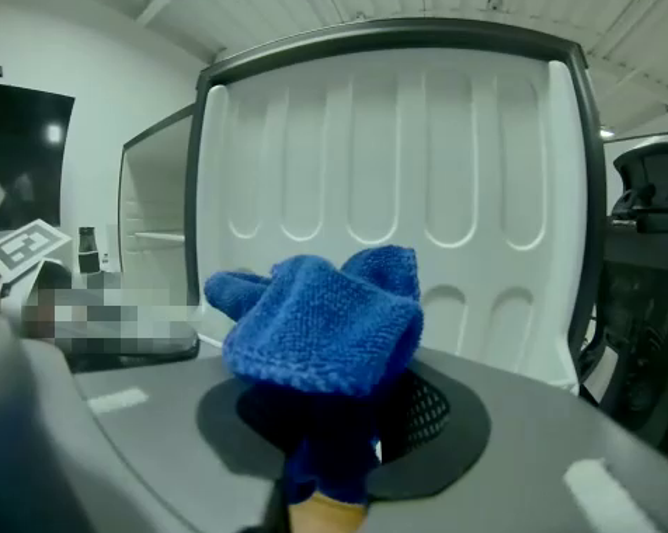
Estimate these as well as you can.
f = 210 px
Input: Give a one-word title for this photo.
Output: Refrigerator
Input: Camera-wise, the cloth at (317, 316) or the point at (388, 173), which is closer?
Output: the cloth
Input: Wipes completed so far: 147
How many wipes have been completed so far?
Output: 147 wipes
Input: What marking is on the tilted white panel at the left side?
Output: A blocky black-and-white square pattern
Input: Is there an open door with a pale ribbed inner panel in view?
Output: Yes, a pale door panel with raised ribs stands open.
